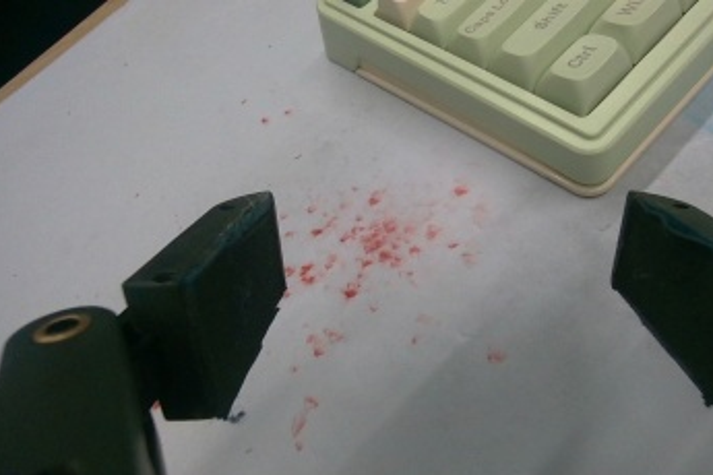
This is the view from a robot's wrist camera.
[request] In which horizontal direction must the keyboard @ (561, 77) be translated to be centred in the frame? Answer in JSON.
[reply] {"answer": "left"}
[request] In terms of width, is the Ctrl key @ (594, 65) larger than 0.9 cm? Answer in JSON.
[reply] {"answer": true}
